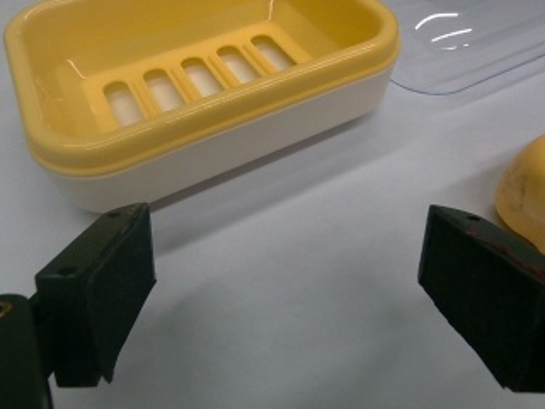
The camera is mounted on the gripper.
The camera sees the lid located at (486, 43) at a depth of 0.187 meters.
The distance from the camera to the surface at (193, 96) is 0.150 meters.
Taking depth into account, the lid located at (486, 43) and the surface at (84, 370) are 0.214 meters apart.
The scene depth at the surface at (97, 130) is 0.136 meters.
Of the surface at (493, 316) and the surface at (157, 287), the lower depth value goes to the surface at (493, 316).
The picture puts the surface at (496, 311) at a depth of 0.072 meters.
